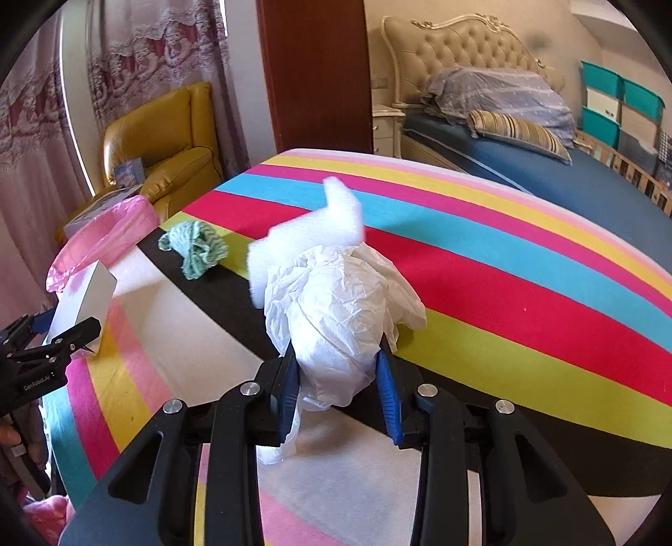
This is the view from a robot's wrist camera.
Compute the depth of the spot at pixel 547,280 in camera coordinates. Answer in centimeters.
17 centimeters.
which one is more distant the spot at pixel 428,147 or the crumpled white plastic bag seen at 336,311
The spot at pixel 428,147.
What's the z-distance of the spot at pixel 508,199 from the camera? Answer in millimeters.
264 millimeters.
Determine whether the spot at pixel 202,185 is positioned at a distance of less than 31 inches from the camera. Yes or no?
No.
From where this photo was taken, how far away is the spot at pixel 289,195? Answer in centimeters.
31 centimeters.
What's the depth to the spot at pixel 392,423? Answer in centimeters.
7 centimeters.
